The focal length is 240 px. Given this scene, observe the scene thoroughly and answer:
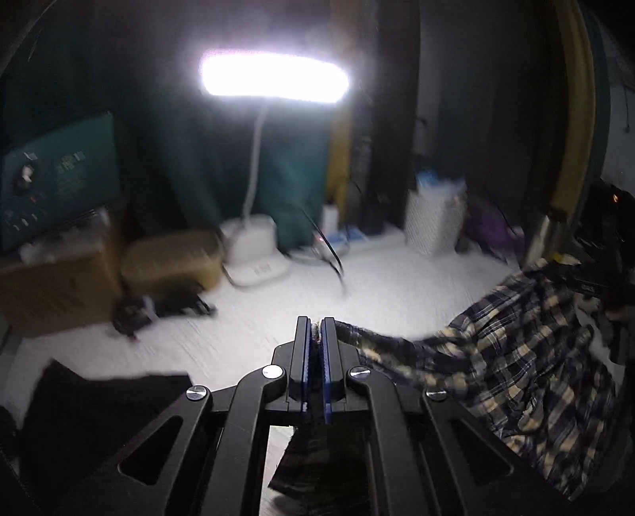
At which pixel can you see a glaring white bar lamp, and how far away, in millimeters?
(274, 76), 168 millimeters

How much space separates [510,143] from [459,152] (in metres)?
0.24

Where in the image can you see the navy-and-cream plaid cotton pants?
[528, 365]

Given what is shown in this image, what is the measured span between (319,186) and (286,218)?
0.07 meters

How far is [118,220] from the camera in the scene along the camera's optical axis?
0.29 metres

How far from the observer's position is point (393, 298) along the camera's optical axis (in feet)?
1.18

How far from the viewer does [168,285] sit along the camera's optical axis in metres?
0.28

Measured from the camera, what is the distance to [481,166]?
51.3 centimetres

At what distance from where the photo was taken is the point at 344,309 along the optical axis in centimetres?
33.6

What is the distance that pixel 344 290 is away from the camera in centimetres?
37.3

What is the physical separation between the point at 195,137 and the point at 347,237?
32.1 cm

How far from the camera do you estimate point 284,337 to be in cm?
28.8

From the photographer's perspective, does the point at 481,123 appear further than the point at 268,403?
Yes

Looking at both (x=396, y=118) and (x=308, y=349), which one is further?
(x=396, y=118)

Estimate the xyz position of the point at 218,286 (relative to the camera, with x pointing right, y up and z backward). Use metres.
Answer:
(-0.154, -0.038, -0.354)

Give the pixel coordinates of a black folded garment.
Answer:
(99, 413)

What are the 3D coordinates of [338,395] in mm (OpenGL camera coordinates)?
(7, -43, -70)

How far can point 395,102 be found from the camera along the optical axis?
15.43 inches

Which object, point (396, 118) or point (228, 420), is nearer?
point (228, 420)

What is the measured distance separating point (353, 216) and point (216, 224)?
24.9 centimetres
